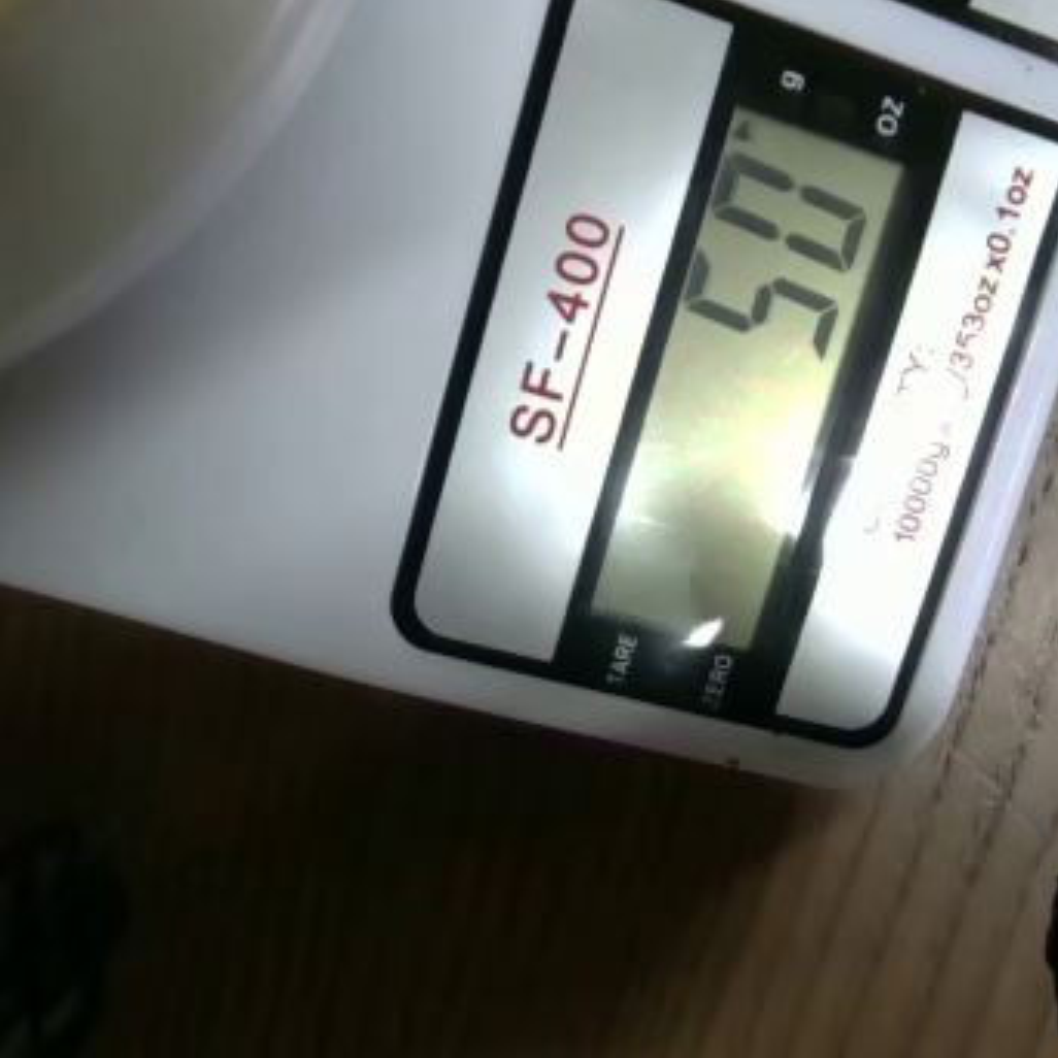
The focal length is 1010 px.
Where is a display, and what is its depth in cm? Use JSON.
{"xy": [799, 202], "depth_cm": 10.0}
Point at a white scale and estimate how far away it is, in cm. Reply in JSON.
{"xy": [546, 431], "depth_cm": 9.9}
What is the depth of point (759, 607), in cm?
10.6
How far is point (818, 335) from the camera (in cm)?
10.2
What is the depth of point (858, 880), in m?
0.129
